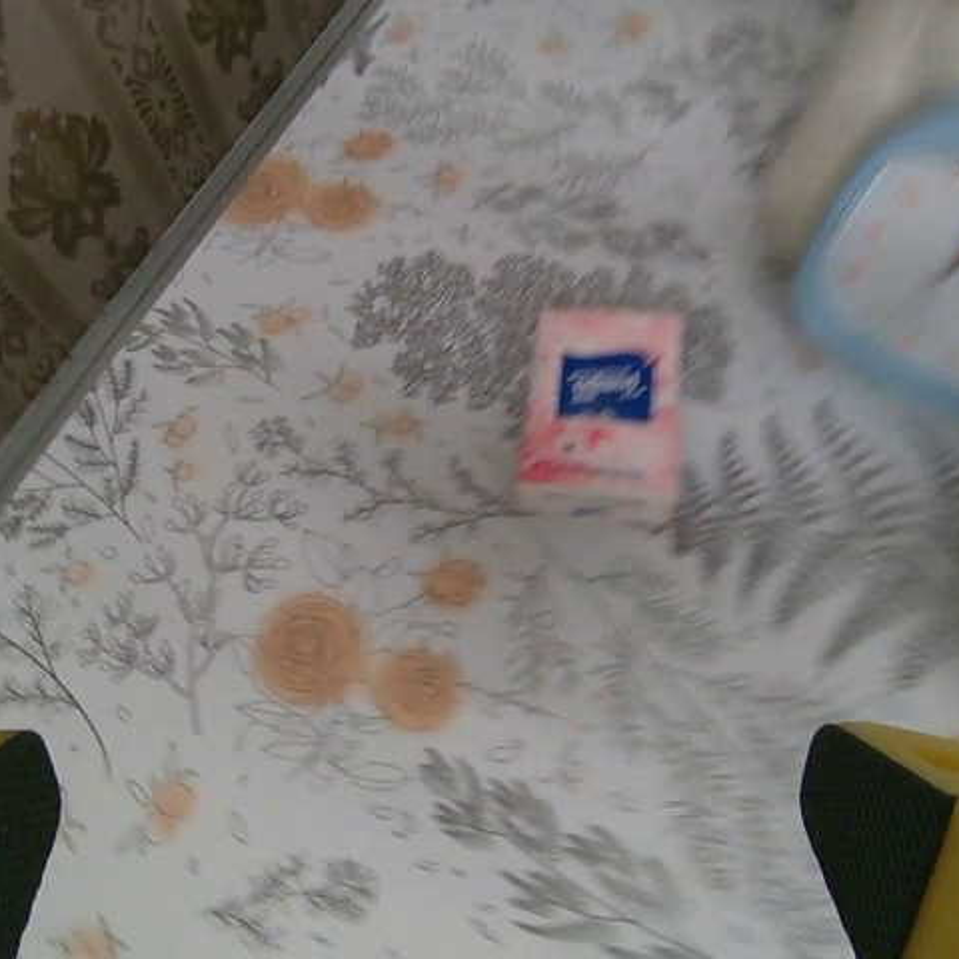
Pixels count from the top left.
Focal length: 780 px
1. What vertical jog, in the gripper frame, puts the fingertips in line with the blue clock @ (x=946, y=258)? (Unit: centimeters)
The gripper's vertical error to the blue clock @ (x=946, y=258), expressed in its own frame, is 2.8 centimeters up.
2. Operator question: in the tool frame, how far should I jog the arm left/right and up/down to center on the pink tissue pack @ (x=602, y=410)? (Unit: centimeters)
Move the gripper 6.2 centimeters to the right and 2.3 centimeters down.
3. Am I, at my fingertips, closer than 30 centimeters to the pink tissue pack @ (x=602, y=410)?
Yes
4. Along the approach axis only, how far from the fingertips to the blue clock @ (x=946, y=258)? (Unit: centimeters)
Approx. 18.4 centimeters.
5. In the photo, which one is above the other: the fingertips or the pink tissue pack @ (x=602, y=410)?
In the photo, the pink tissue pack @ (x=602, y=410) is above the fingertips.
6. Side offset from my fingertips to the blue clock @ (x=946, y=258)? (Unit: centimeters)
From here, 16.8 centimeters to the right.
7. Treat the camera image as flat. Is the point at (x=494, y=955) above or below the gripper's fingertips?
The point at (x=494, y=955) appears below the gripper's fingertips in the camera image.
